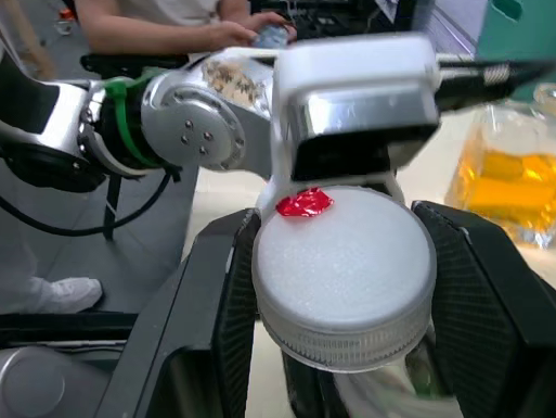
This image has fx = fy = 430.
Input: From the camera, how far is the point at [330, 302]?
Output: ~3.1 in
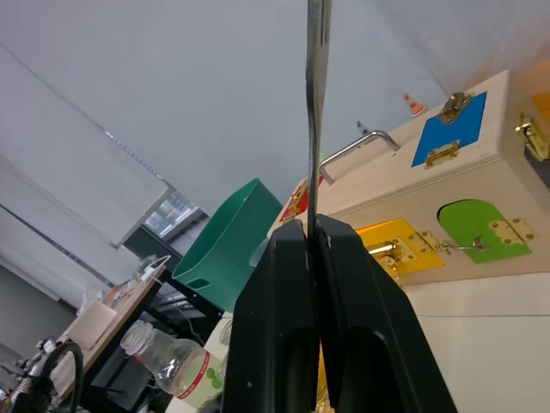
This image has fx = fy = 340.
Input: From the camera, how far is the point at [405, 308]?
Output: ~2.5 in
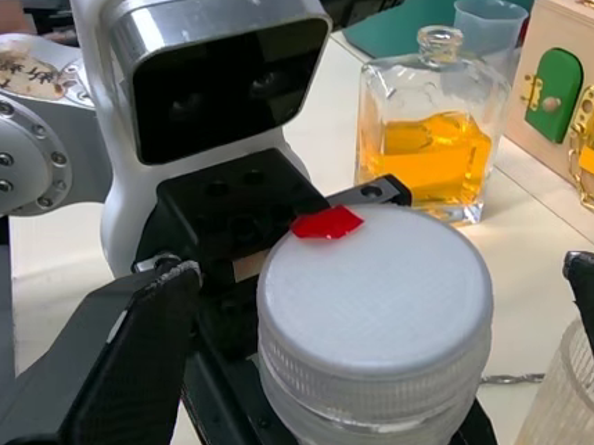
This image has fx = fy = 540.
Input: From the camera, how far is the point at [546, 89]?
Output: ~17.7 in
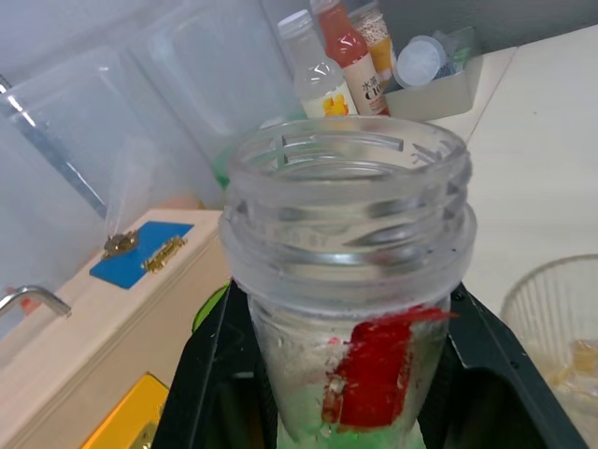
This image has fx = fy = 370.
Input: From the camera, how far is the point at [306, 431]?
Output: ~2.5 in
